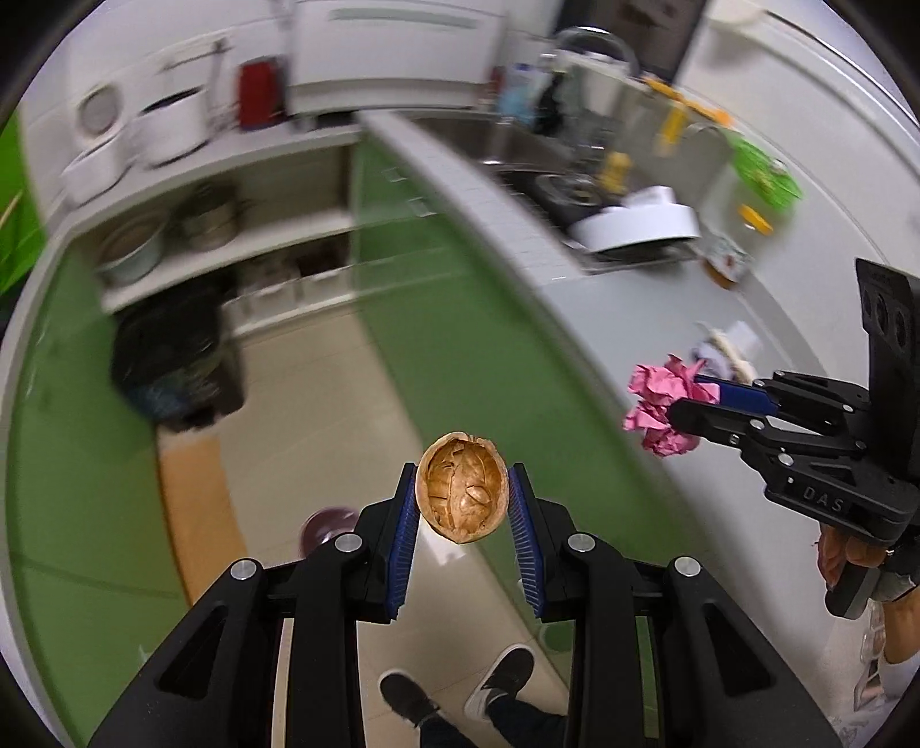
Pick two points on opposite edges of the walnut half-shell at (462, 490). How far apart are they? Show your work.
Physical size ≈ 3.8 cm
Edge pixels: (462, 431), (462, 544)
Apparent size = 544 - 431 = 113 px
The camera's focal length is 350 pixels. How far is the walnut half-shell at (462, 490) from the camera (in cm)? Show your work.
Depth = focal length * physical size / apparent size = 350 * 3.8 / 113 = 11.8 cm
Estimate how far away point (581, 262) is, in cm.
45.2
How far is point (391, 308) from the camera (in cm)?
97.8
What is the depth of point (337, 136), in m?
0.725
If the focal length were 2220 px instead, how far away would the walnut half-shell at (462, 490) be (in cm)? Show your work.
Depth = focal length * physical size / apparent size = 2220 * 3.8 / 113 = 74.7 cm
